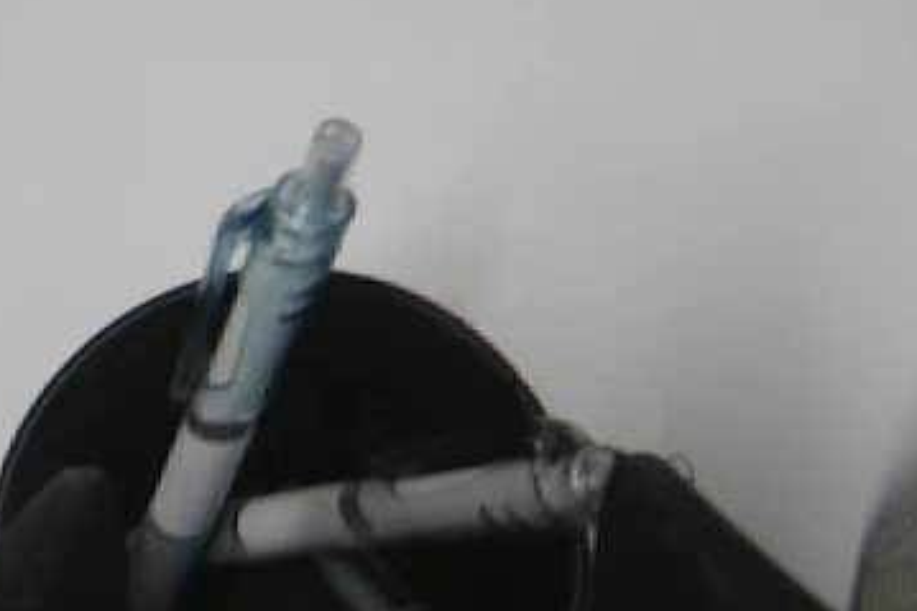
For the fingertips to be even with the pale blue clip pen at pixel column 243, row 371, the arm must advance 2 inches.
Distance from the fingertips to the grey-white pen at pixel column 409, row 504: 2 inches.
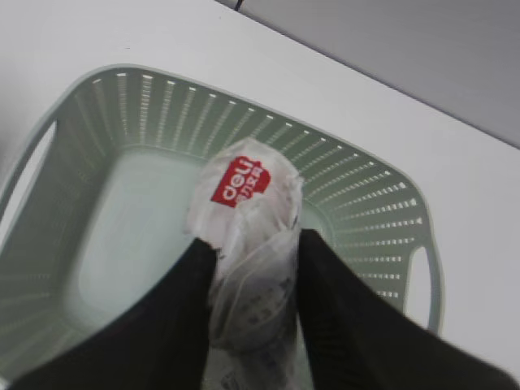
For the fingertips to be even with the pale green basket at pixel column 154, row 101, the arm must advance 5 inches.
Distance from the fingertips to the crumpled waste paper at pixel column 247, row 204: 1 inch.
